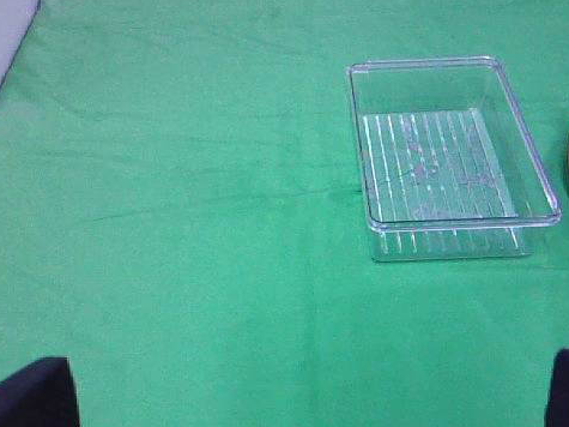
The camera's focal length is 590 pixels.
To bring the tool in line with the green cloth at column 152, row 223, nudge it left.
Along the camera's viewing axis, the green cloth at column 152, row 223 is 47.3 cm out.
